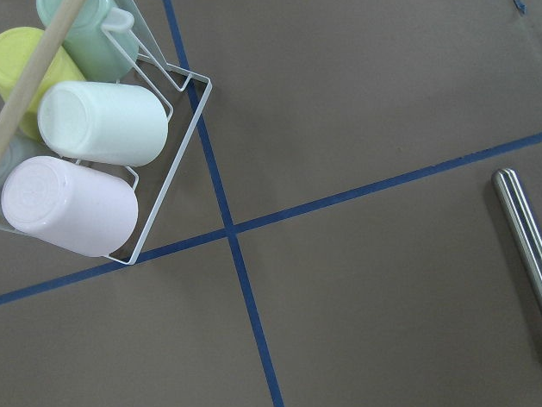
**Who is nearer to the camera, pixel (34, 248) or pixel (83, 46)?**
pixel (83, 46)

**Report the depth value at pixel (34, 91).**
298 millimeters

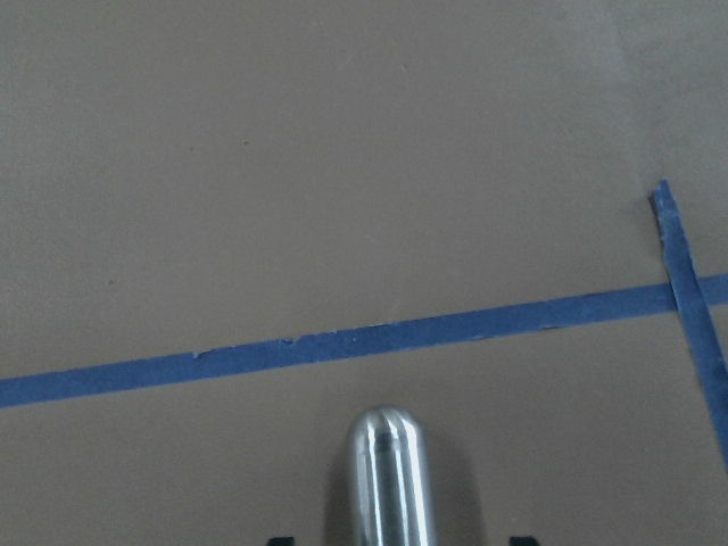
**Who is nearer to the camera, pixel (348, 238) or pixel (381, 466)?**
pixel (381, 466)

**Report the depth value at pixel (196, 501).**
169 millimeters

